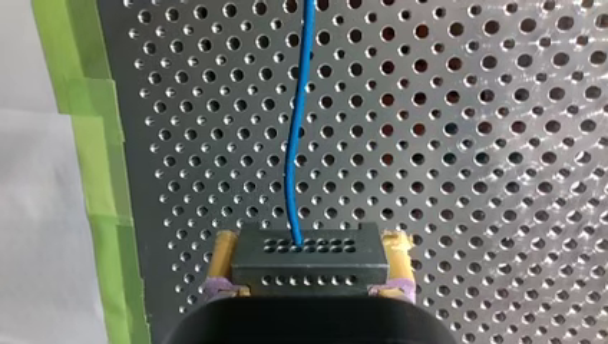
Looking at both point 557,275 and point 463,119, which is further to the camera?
point 557,275

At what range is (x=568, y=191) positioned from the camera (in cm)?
28.1

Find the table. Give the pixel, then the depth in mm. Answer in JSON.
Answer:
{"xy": [466, 144], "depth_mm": 284}

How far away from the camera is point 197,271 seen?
13.87 inches

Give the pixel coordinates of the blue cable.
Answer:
[293,158]

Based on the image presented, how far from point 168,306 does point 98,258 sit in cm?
7.1

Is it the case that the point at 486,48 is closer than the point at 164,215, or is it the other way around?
the point at 486,48

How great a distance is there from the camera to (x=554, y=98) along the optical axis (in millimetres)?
265

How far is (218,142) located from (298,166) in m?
0.061

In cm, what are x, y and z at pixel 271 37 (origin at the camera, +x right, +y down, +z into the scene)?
(-2.2, -9.5, 28.1)

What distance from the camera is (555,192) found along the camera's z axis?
28.2cm

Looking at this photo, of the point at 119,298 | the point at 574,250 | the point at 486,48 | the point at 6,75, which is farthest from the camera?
the point at 119,298

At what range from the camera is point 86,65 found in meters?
0.310

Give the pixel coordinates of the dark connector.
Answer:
(309, 267)

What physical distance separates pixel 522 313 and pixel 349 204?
0.489 feet

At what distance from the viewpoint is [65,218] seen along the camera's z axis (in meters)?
0.363

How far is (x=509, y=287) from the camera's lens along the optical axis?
0.310 m

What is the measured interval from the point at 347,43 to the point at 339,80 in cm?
2.4

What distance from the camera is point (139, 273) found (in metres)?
0.363

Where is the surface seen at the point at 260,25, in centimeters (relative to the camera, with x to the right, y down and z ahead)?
(-2.9, -10.3, 28.0)
